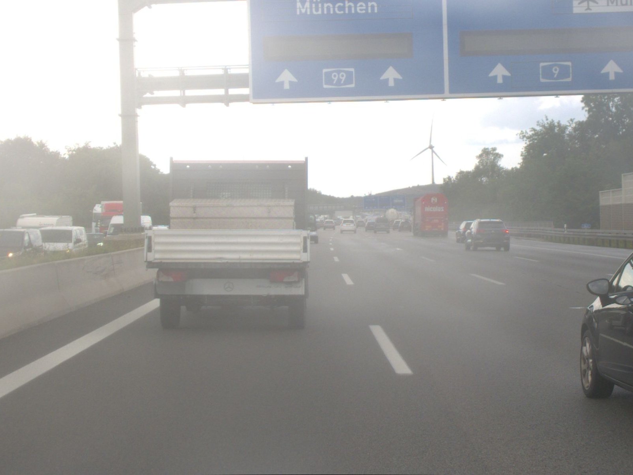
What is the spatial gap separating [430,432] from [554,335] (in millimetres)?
8477

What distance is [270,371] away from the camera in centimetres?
1375

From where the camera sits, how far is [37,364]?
14115 millimetres

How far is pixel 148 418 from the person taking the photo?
10.4 m

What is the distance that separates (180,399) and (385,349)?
495 centimetres

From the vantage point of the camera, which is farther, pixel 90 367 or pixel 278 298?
pixel 278 298

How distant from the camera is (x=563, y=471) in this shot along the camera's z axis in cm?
836

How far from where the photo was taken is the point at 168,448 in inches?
357

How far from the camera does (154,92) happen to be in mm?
46922

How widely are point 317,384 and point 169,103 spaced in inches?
1344

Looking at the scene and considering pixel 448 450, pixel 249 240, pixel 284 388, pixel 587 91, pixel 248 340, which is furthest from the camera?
pixel 587 91

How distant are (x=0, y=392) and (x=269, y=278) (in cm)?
467

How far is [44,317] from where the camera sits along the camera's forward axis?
1902 centimetres

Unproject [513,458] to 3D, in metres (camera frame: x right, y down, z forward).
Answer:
(1.28, 1.42, 8.79)

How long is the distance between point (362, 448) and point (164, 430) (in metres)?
1.48

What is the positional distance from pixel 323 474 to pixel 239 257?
24.4ft

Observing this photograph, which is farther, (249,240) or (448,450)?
(249,240)

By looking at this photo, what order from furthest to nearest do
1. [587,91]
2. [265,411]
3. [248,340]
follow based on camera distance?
1. [587,91]
2. [248,340]
3. [265,411]

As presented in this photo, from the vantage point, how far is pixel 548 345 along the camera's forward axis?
16.6 metres

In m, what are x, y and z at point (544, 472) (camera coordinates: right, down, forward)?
(1.41, 1.44, 8.37)

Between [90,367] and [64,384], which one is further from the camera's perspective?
[90,367]

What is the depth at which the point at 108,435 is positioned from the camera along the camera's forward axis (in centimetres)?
962

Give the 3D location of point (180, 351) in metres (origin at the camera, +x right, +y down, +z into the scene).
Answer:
(-1.59, 1.32, 15.78)
